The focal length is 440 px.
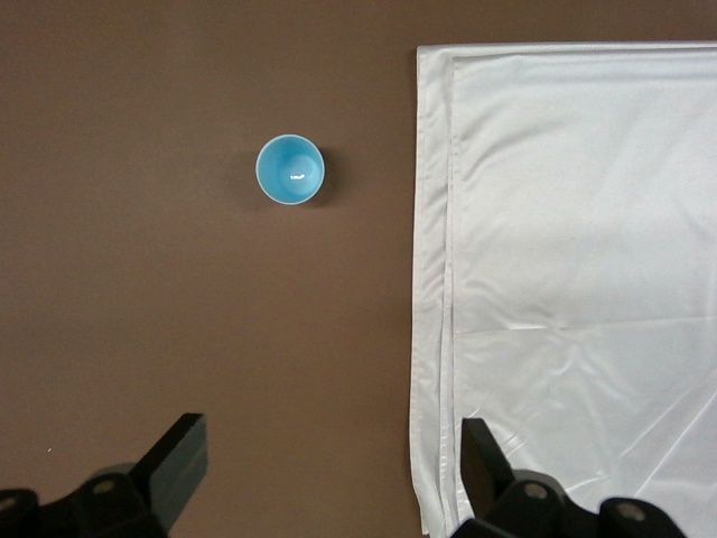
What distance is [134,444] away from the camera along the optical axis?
619mm

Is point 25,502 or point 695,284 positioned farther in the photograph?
point 695,284

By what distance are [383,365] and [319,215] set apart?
0.223 meters

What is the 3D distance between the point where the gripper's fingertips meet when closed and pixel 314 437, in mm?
488

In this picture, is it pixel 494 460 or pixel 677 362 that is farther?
pixel 677 362

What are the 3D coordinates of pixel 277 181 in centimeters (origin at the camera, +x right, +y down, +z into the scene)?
(-10.8, -11.8, 55.2)

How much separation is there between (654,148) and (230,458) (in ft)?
2.348

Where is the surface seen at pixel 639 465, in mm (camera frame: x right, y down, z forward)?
(403, 279, 626)

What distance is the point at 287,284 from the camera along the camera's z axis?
585 millimetres

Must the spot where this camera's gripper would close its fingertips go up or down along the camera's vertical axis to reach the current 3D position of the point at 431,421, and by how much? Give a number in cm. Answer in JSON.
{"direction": "down", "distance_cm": 14.7}

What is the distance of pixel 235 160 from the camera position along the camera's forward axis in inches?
22.12

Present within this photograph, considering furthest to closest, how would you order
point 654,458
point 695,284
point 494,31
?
point 654,458 → point 695,284 → point 494,31

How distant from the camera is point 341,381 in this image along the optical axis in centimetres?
60.5

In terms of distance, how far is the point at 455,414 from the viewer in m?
0.610

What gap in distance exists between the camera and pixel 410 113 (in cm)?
55.3

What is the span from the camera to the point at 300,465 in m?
0.624

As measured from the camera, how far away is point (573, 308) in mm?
589

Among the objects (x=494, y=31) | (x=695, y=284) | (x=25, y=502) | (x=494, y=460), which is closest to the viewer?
(x=25, y=502)

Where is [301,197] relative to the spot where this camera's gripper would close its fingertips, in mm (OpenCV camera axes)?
(-66, -159, 389)

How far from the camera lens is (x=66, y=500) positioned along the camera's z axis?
0.106 m

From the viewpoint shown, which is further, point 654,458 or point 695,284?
point 654,458

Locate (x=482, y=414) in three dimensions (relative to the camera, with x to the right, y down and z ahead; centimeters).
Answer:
(17.0, 19.8, 61.1)

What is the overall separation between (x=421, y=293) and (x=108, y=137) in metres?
0.457

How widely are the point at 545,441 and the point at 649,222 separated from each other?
1.094 ft

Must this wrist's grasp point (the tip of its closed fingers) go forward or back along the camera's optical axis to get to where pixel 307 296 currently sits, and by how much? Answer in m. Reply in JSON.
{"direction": "forward", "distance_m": 0.424}

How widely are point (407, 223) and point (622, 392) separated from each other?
1.275 ft

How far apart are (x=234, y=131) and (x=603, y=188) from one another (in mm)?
485
